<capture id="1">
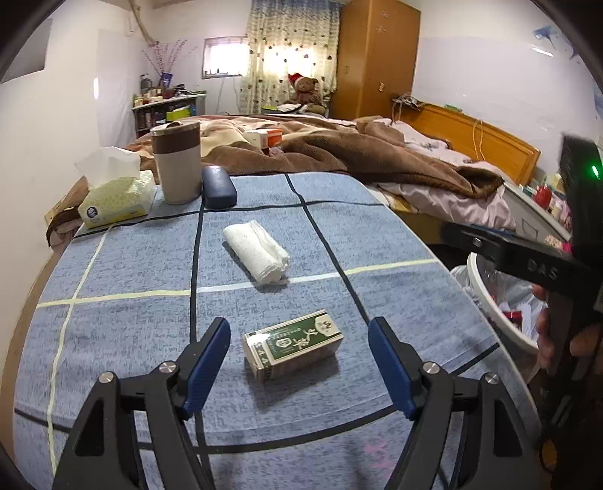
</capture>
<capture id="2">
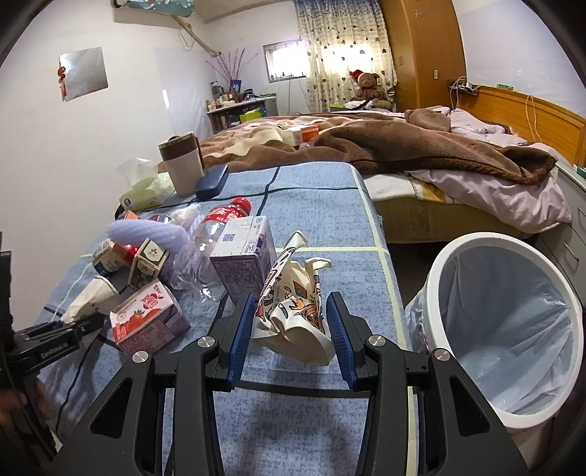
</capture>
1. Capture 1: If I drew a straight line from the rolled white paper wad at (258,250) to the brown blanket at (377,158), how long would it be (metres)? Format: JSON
{"result_m": 0.624}
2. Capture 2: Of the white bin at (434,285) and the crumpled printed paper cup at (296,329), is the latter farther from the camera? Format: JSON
{"result": false}
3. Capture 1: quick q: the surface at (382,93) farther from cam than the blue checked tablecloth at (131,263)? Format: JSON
{"result": true}
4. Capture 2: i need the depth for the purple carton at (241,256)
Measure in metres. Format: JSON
{"result_m": 0.155}
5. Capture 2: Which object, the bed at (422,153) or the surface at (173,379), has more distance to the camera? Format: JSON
{"result": "bed at (422,153)"}
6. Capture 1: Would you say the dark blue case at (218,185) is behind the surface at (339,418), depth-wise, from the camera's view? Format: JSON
{"result": true}
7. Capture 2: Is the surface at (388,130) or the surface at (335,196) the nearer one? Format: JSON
{"result": "surface at (335,196)"}
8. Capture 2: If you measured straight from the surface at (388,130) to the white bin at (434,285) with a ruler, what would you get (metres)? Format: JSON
{"result_m": 0.600}
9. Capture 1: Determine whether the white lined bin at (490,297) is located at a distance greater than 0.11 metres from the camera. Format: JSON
{"result": true}
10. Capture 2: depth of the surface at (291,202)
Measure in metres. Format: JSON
{"result_m": 0.348}
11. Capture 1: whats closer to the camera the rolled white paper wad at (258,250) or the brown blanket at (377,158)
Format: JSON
{"result": "rolled white paper wad"}
